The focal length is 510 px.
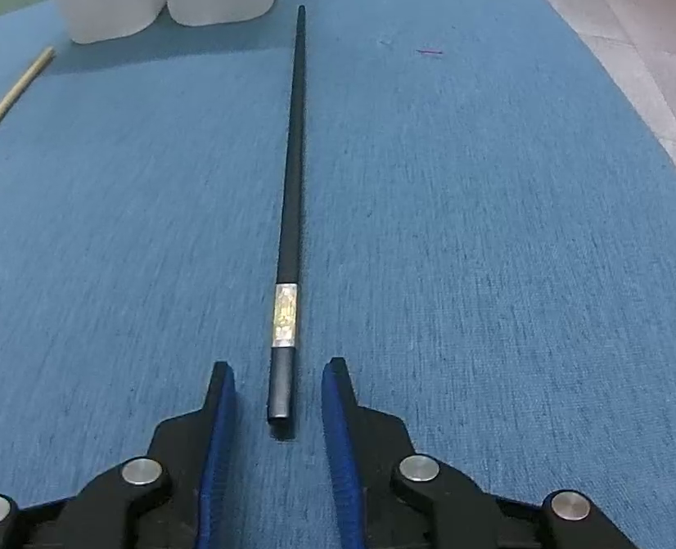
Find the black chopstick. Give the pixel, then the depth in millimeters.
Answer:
(291, 213), 158 millimeters

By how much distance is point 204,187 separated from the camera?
172 millimetres

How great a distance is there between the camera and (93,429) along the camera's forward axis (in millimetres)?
119

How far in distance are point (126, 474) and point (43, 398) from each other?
0.072m

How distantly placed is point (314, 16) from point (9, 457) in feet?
0.837

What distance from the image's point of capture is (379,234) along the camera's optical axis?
0.154 metres

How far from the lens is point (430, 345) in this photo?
130mm

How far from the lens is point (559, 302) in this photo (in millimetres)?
135

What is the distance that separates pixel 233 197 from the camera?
0.552ft

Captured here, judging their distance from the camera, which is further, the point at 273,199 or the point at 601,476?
the point at 273,199

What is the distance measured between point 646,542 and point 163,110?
0.236 m

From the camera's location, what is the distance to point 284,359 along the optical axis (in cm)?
12.7

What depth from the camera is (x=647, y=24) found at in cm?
129.4

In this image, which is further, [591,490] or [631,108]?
[631,108]

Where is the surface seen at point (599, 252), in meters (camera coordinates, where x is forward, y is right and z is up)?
(0.145, 0.084, 0.006)

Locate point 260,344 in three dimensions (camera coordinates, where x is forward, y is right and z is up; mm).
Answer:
(133, -21, -19)

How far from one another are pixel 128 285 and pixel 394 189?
92 millimetres

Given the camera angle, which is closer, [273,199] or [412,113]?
[273,199]
